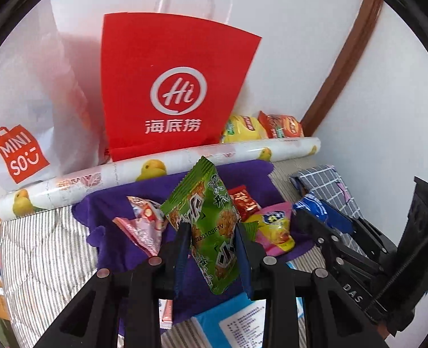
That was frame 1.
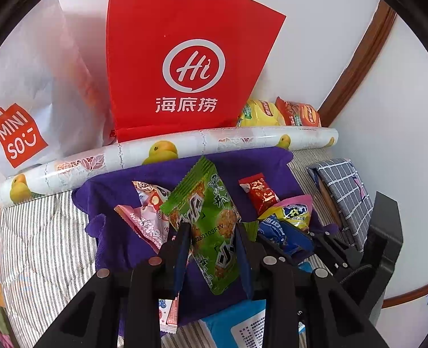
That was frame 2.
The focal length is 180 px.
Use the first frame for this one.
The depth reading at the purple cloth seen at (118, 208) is 0.235m.
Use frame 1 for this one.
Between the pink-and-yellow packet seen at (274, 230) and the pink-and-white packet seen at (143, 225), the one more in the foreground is the pink-and-white packet.
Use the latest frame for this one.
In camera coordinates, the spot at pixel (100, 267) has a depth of 0.136m.
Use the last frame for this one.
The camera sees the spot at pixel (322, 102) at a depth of 0.553m.
